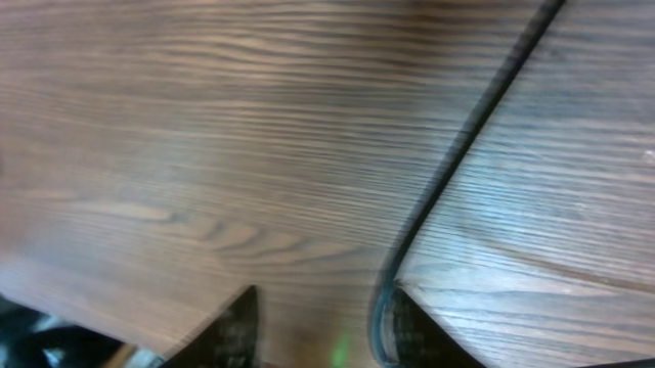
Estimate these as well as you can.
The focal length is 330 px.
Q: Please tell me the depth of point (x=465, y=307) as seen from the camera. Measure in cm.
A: 18.6 cm or so.
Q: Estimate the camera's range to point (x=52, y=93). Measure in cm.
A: 20.5 cm from the camera.
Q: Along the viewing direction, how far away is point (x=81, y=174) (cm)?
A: 24.7 cm from the camera.
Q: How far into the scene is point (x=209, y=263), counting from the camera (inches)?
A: Around 10.1 in.
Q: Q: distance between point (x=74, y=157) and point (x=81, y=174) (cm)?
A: Roughly 1.5 cm in a straight line.
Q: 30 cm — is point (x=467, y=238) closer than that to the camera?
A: yes
